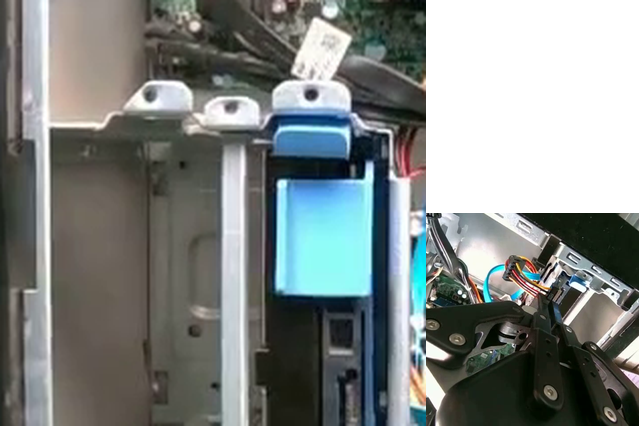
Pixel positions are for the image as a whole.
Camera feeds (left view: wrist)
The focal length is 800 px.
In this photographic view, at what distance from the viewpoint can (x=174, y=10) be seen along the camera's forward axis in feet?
1.053

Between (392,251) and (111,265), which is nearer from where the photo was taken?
(392,251)

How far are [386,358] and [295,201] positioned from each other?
0.148ft

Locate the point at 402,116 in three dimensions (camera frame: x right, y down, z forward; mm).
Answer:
(61, -31, 252)

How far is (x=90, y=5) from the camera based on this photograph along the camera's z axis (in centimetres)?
26.3

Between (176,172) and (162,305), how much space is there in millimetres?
56

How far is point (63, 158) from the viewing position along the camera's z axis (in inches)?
9.87

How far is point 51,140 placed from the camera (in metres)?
0.190

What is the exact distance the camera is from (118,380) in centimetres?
29.7

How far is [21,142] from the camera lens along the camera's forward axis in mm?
178

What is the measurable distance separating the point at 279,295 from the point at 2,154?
66mm

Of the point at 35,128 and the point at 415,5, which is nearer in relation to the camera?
the point at 35,128

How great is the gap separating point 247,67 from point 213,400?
149 millimetres

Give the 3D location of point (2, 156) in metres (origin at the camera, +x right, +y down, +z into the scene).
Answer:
(-0.042, -0.012, 0.175)

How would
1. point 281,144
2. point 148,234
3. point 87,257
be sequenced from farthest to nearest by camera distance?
1. point 148,234
2. point 87,257
3. point 281,144

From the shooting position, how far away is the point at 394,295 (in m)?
0.185

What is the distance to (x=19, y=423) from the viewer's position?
0.182 m
